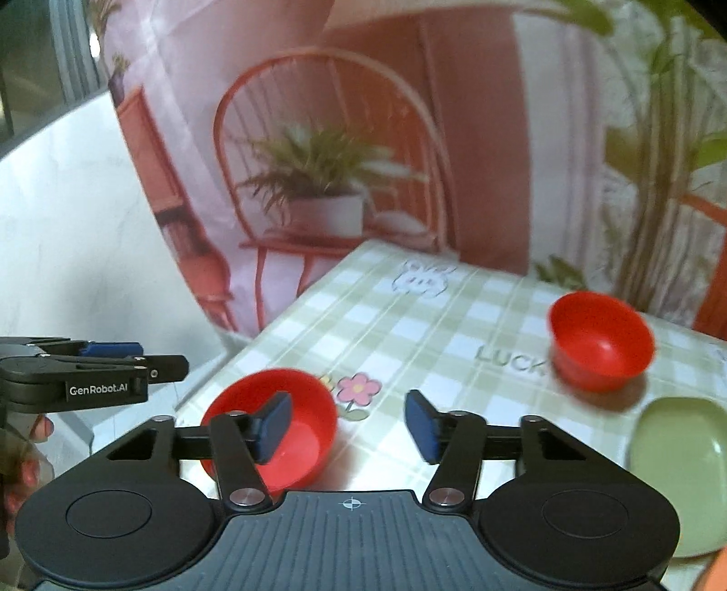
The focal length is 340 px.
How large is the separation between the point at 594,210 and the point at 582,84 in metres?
0.161

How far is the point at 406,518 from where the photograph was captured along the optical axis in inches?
2.03

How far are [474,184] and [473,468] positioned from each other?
0.428 meters

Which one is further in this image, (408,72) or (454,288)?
(454,288)

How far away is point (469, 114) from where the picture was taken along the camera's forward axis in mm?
337

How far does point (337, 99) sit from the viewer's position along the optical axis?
0.395 meters

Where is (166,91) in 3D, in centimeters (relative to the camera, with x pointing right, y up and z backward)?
(-35.1, 43.9, -47.7)

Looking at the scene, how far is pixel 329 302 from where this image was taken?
0.451 meters

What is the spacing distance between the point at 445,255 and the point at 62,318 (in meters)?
1.121

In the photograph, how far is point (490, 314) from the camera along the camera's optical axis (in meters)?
0.375

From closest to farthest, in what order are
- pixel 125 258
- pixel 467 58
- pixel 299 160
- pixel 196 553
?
pixel 196 553 → pixel 467 58 → pixel 299 160 → pixel 125 258

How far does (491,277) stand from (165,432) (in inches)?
17.31

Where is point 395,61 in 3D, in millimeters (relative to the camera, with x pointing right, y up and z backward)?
(56, 309, -321)

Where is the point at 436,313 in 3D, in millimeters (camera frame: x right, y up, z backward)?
(104, 7, -395)

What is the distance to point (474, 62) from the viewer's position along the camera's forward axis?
281mm

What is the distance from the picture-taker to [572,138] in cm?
28.6

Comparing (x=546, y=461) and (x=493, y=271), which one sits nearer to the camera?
(x=546, y=461)

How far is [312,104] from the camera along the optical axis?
0.414 metres

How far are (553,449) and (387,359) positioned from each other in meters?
0.279

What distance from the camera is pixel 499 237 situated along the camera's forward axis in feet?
1.475

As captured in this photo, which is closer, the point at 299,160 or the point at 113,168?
the point at 299,160

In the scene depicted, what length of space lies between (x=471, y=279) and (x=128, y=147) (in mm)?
827

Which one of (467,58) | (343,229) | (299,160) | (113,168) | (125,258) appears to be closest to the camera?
(467,58)
